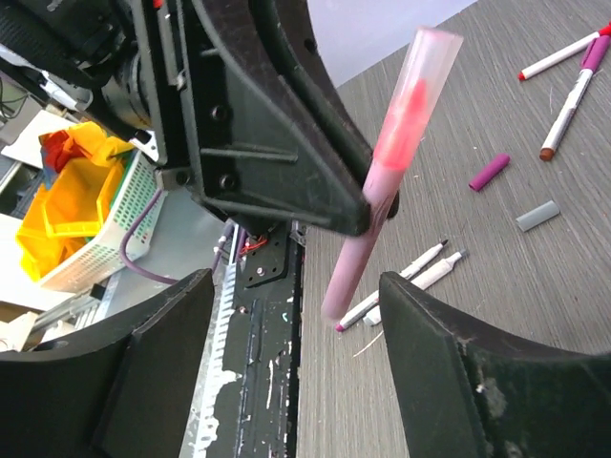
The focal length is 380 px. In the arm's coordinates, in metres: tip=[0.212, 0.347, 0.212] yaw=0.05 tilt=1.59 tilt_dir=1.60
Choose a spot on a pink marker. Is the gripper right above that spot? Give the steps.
Pink marker: pixel (433, 50)
Spot straight below the gripper: (451, 406)
Error right in the picture ≈ 0.077 m, ignoring height (the point only appears left of the landing spot because of the viewpoint)
Error up in the picture ≈ 0.013 m
Picture right, in the arm's axes = (cos(yaw), sin(yaw)) = (cos(0.05), sin(0.05)) = (0.999, 0.050)
Picture up, in the arm's axes = (-sin(yaw), cos(yaw)) = (-0.050, 0.999)
Move = error right * picture right + error up * picture up = 0.077 * (0.999, 0.050) + 0.013 * (-0.050, 0.999) = (0.076, 0.017) m
Goal = tip + move = (0.212, 0.347) + (0.076, 0.017) = (0.288, 0.364) m
Length of the move = sqrt(0.076^2 + 0.017^2) = 0.078 m
Lined up (within 0.02 m)? 0.078 >= 0.02, so no
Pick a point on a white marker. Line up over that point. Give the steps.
White marker: pixel (444, 266)
Spot straight below the gripper: (451, 406)
Error right in the picture ≈ 0.027 m
Error up in the picture ≈ 0.110 m
Picture right, in the arm's axes = (cos(yaw), sin(yaw)) = (cos(0.05), sin(0.05)) = (0.999, 0.050)
Picture up, in the arm's axes = (-sin(yaw), cos(yaw)) = (-0.050, 0.999)
Move = error right * picture right + error up * picture up = 0.027 * (0.999, 0.050) + 0.110 * (-0.050, 0.999) = (0.021, 0.111) m
Goal = tip + move = (0.212, 0.347) + (0.021, 0.111) = (0.233, 0.458) m
Length of the move = sqrt(0.021^2 + 0.111^2) = 0.113 m
Lined up already (within 0.02 m)? 0.113 >= 0.02, so no
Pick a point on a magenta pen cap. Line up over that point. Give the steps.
Magenta pen cap: pixel (499, 162)
Spot straight below the gripper: (451, 406)
Error right in the picture ≈ 0.103 m
Error up in the picture ≈ 0.193 m
Picture right, in the arm's axes = (cos(yaw), sin(yaw)) = (cos(0.05), sin(0.05)) = (0.999, 0.050)
Picture up, in the arm's axes = (-sin(yaw), cos(yaw)) = (-0.050, 0.999)
Move = error right * picture right + error up * picture up = 0.103 * (0.999, 0.050) + 0.193 * (-0.050, 0.999) = (0.093, 0.198) m
Goal = tip + move = (0.212, 0.347) + (0.093, 0.198) = (0.305, 0.545) m
Length of the move = sqrt(0.093^2 + 0.198^2) = 0.219 m
Lined up already (within 0.02 m)? 0.219 >= 0.02, so no
